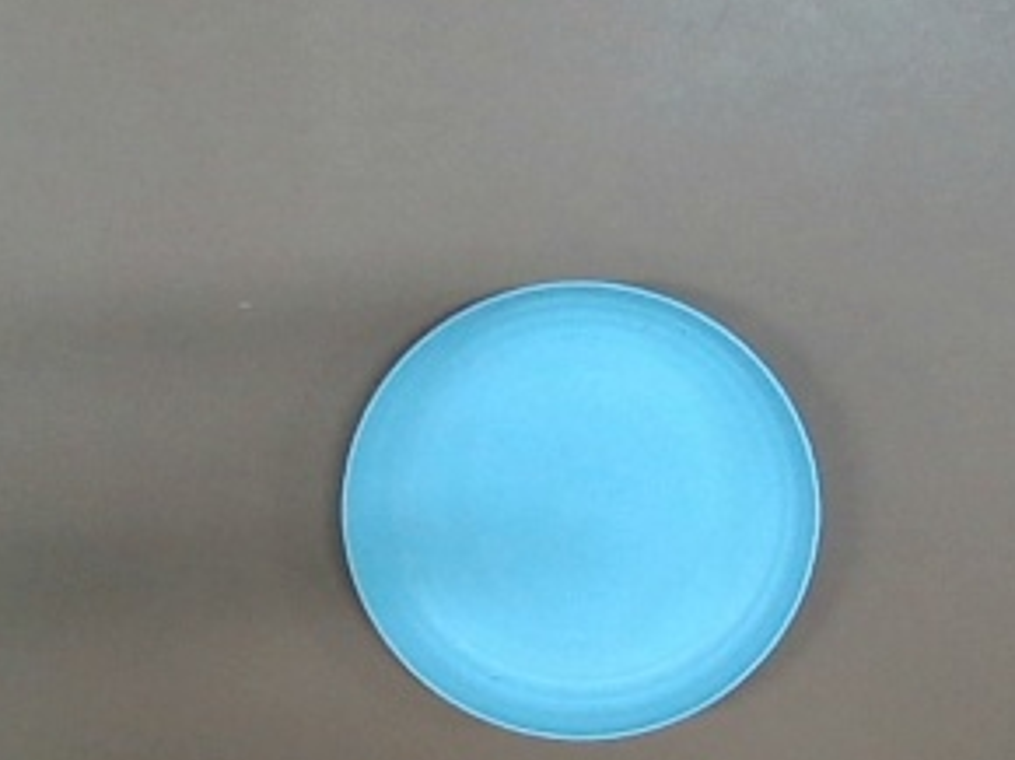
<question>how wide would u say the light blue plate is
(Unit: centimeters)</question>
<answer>20.2 centimetres</answer>
